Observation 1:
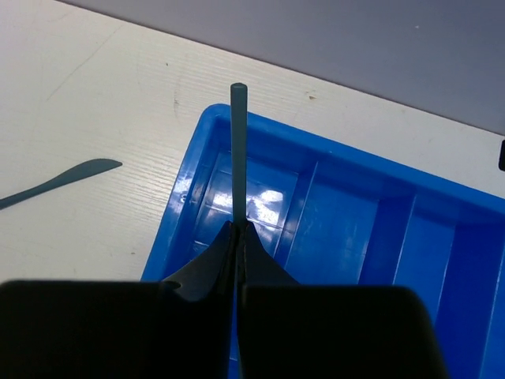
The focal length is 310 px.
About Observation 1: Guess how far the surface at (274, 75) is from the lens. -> 30.9 centimeters
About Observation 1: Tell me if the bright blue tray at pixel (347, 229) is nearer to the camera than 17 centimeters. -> No
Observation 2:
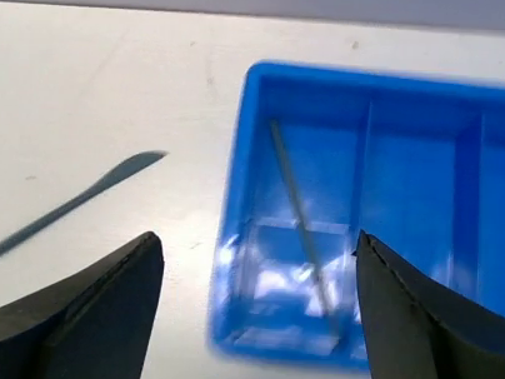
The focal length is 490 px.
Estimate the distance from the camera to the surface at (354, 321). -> 37.4 centimeters
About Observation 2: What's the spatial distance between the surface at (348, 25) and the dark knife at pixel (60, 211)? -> 30.1 centimeters
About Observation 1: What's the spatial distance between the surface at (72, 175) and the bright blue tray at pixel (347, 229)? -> 26.0 centimeters
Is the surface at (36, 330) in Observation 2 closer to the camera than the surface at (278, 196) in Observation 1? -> Yes
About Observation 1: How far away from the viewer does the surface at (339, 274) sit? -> 28.7 centimeters
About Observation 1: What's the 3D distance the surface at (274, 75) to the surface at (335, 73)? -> 6.0 centimeters
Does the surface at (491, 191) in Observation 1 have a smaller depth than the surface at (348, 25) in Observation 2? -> Yes
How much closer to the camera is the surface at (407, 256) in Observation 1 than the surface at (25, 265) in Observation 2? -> 11.4 centimeters
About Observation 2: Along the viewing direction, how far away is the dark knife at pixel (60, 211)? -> 41.7 centimeters
